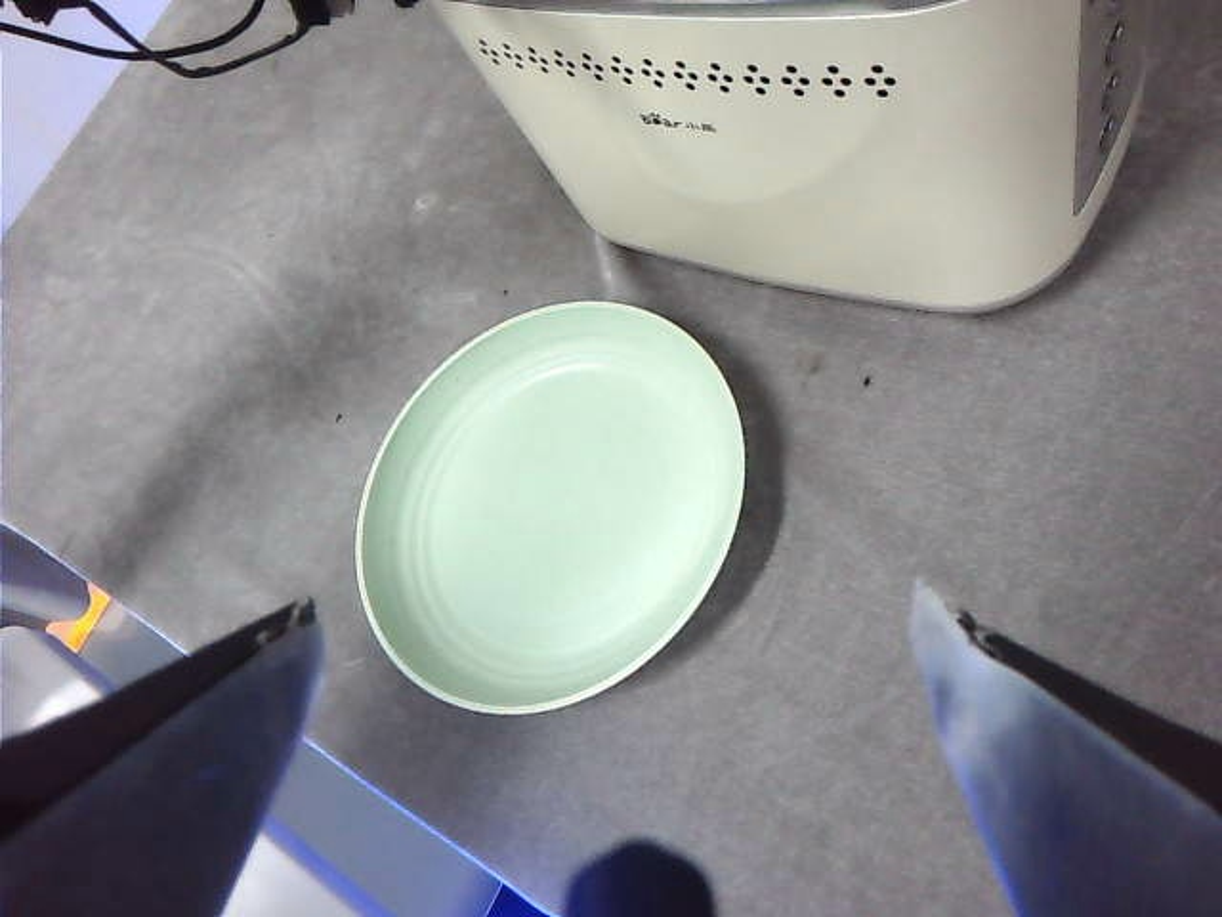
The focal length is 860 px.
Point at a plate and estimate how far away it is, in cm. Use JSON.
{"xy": [554, 501], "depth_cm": 41.0}
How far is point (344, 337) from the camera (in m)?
0.527
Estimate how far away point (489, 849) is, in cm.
36.4
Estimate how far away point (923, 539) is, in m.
0.343
